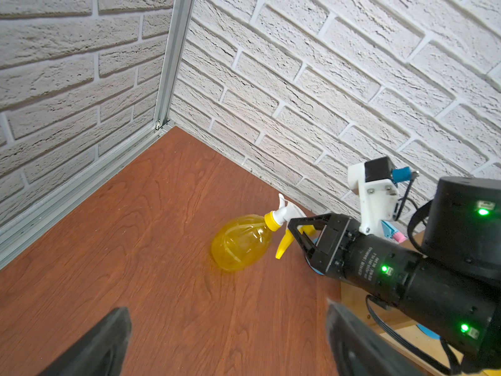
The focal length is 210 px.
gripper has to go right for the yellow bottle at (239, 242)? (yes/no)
yes

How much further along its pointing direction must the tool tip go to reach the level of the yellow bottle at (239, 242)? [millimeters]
237

